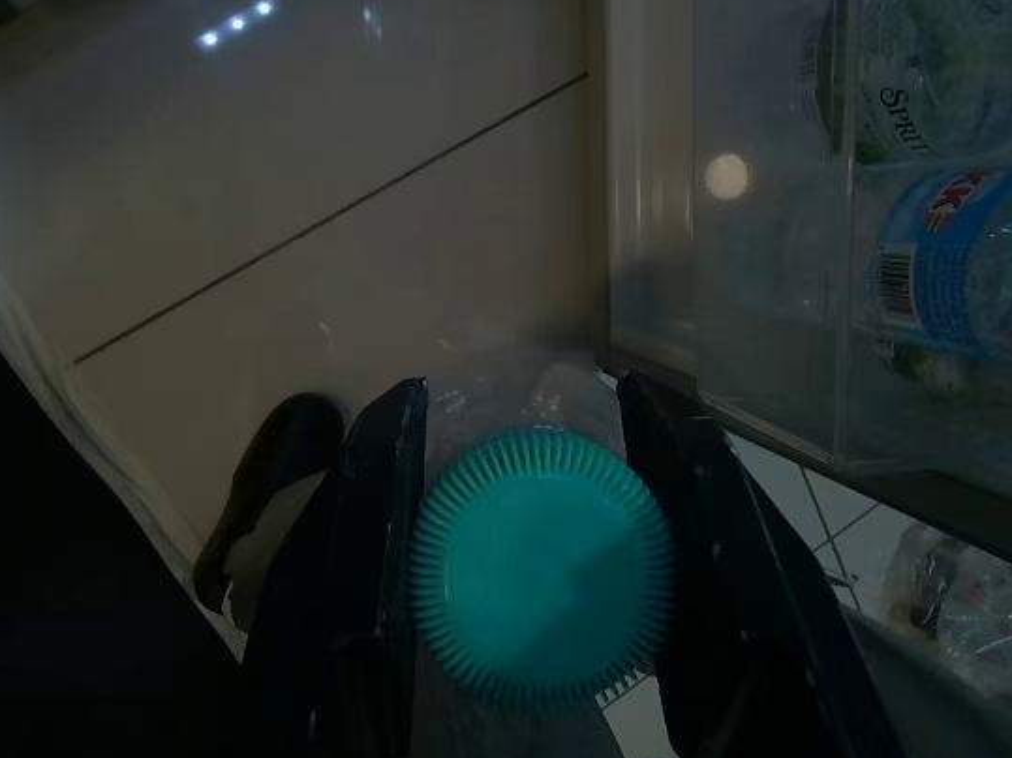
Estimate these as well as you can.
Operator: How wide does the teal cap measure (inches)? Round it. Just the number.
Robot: 1
